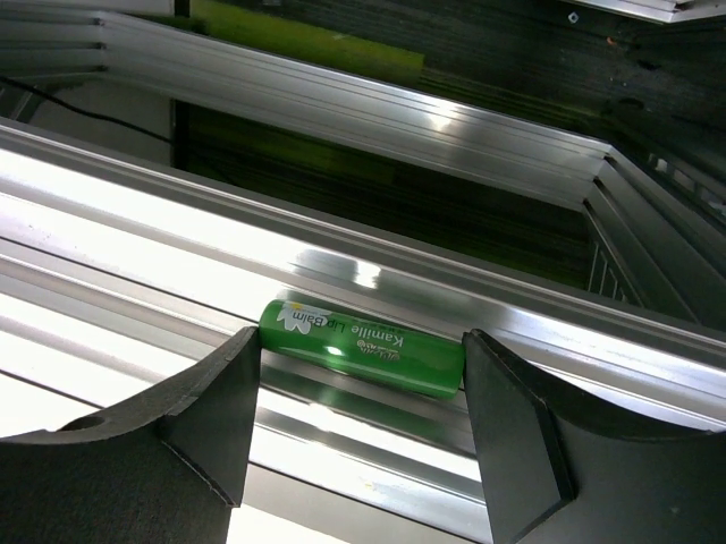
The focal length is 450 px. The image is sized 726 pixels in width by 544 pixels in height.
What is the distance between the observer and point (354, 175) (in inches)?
35.26

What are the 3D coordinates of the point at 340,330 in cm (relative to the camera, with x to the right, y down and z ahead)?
(-0.9, 1.6, 14.0)

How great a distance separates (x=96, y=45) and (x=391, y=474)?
2.408ft

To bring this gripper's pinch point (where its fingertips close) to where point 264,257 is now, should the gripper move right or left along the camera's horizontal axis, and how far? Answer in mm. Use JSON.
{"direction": "left", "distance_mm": 35}

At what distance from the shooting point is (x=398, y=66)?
807mm

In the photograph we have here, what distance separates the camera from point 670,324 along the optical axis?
0.150 meters

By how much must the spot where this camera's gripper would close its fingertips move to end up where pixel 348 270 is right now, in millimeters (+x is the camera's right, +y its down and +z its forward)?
(-5, -24, 2)

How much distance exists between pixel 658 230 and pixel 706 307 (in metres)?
0.108

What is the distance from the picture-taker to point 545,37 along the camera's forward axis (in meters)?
0.744

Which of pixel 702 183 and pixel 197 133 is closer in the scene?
pixel 702 183

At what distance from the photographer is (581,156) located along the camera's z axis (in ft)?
1.809

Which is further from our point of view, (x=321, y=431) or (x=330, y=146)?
(x=330, y=146)

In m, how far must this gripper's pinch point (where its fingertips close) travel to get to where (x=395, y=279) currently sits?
0.024

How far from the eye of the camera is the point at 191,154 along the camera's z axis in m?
0.958

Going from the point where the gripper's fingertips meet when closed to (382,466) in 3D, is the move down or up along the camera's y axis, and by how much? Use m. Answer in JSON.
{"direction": "down", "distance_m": 0.042}

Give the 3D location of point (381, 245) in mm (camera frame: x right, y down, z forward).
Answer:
(4, -11, 155)

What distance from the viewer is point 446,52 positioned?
782mm

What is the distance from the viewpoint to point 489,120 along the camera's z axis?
1.827 feet

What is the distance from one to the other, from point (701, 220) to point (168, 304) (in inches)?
13.81

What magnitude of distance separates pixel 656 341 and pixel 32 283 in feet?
0.717

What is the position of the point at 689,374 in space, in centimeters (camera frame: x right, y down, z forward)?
(10.1, 3.1, 14.0)

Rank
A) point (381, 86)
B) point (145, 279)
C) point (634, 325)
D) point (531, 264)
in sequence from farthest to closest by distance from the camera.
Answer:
point (531, 264) → point (381, 86) → point (145, 279) → point (634, 325)

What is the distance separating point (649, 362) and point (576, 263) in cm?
79.8

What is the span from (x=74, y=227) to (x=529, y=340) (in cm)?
17.4

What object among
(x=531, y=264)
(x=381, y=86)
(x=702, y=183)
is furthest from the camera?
(x=531, y=264)

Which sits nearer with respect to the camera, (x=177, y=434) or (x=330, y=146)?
(x=177, y=434)

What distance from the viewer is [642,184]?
433mm
